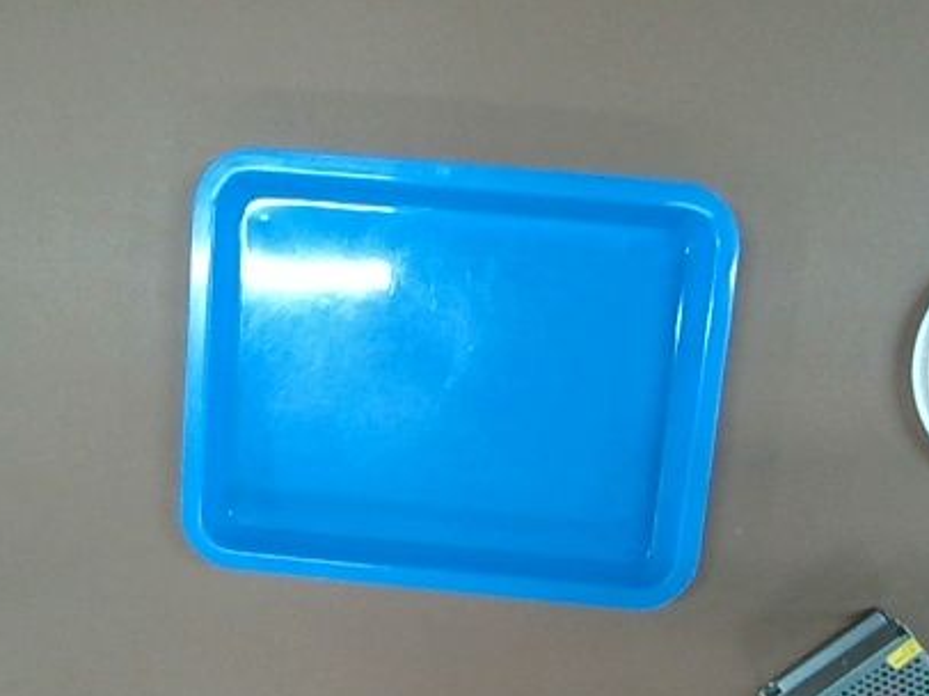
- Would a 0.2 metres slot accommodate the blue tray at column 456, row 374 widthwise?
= No
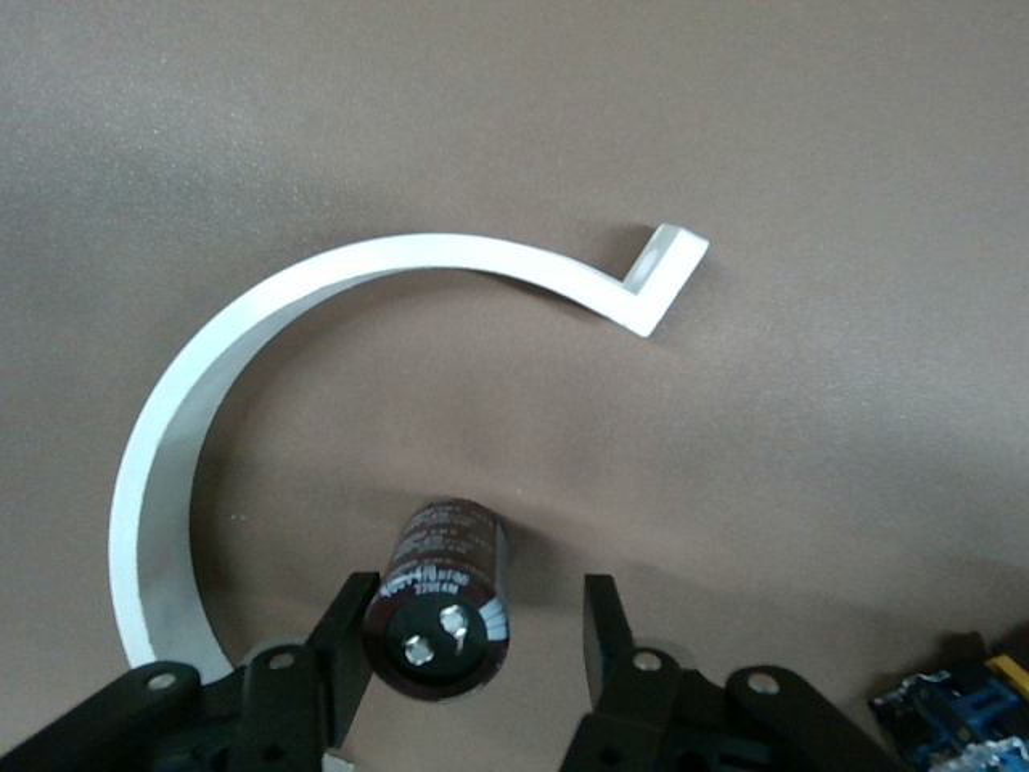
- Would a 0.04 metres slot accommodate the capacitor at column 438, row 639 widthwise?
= Yes
